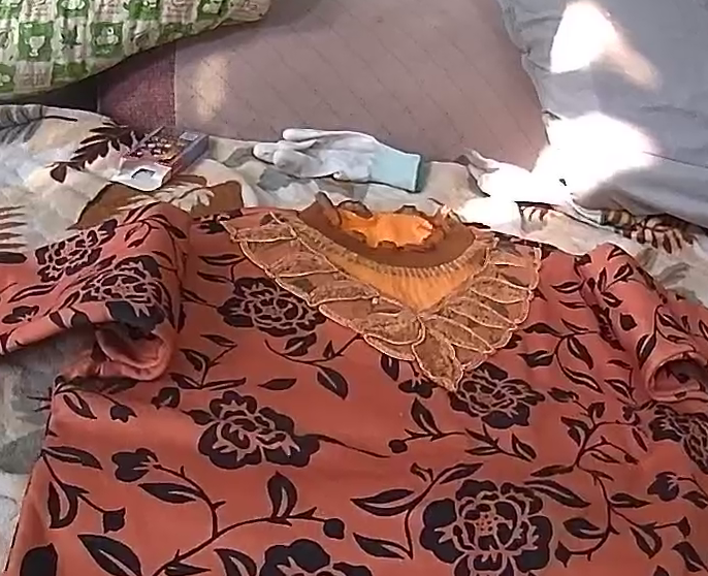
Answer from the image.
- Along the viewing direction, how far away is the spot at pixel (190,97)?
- 69.3 centimeters
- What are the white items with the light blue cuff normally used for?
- Protecting the hands
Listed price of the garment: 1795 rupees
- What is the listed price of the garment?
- 1795 rupees
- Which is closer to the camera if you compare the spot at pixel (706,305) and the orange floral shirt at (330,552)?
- The orange floral shirt at (330,552)
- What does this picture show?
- An orange garment with a dark floral pattern and a lacy collar is spread out on a patterned cover, with a pair of gloves, a small box and cushions behind it.
